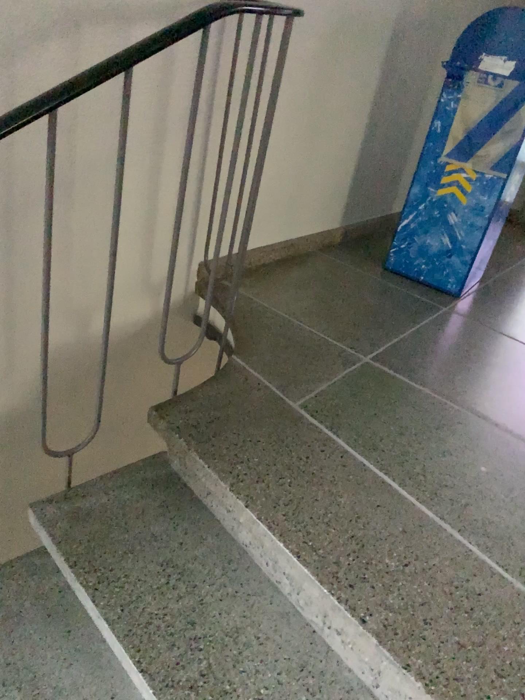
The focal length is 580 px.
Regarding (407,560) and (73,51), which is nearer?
(407,560)

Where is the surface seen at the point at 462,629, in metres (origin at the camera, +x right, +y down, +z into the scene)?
(0.37, 0.53, 1.07)

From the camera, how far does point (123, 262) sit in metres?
1.87

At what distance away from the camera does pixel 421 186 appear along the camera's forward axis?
8.06 ft

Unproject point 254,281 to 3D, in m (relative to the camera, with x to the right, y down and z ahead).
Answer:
(-0.03, -0.24, 2.27)

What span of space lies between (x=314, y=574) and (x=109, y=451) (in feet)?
4.11

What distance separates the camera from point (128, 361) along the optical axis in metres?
2.11

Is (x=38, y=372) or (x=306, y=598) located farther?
(x=38, y=372)

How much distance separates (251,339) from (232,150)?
2.18 ft

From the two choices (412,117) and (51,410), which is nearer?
(51,410)

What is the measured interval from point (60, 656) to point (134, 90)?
4.66ft

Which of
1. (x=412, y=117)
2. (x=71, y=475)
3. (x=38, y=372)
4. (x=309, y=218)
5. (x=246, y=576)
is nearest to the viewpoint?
(x=246, y=576)

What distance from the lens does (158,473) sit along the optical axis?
1504mm

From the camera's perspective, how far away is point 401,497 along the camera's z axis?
53.3 inches

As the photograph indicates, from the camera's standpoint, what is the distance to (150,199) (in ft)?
5.99

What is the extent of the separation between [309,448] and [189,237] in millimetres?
941

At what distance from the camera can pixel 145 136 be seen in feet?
5.60

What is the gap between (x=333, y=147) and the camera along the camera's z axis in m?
2.49

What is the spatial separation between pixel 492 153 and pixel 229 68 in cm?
117

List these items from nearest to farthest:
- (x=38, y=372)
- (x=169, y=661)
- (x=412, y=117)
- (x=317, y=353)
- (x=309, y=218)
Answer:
(x=169, y=661)
(x=38, y=372)
(x=317, y=353)
(x=309, y=218)
(x=412, y=117)

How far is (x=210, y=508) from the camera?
4.60ft

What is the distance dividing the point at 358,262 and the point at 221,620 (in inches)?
73.6

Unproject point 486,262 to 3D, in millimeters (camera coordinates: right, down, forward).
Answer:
(1102, -391, 2836)
